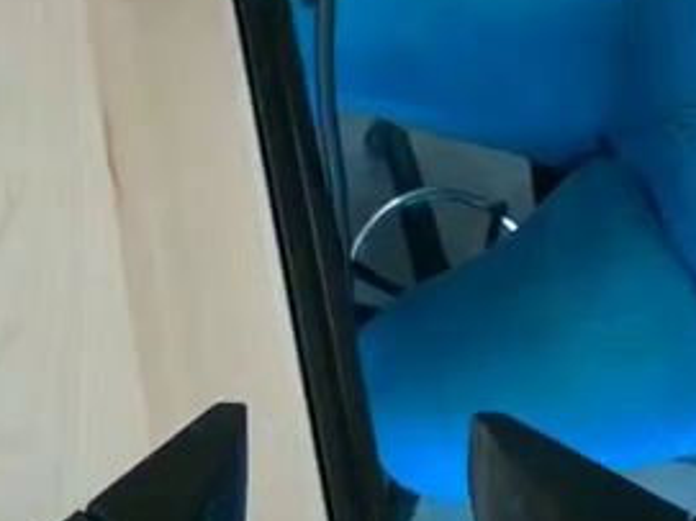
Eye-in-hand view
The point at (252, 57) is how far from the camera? roughly 0.278 meters
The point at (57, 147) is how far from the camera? roughly 0.233 meters
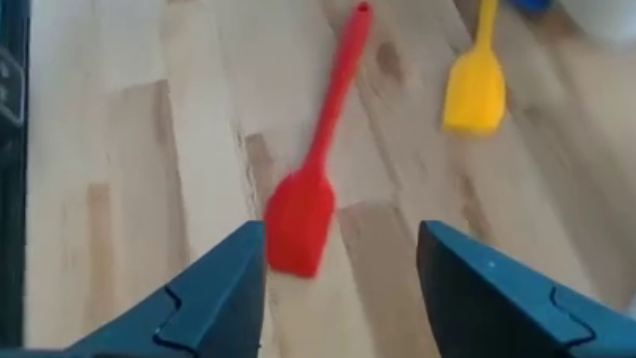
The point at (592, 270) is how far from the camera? roughly 0.300 meters
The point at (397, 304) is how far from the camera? roughly 0.288 meters
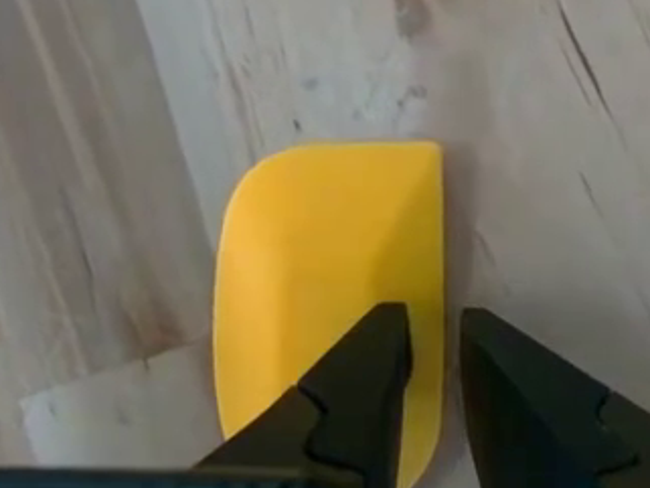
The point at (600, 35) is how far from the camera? roughly 0.103 meters
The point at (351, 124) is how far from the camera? roughly 0.112 meters
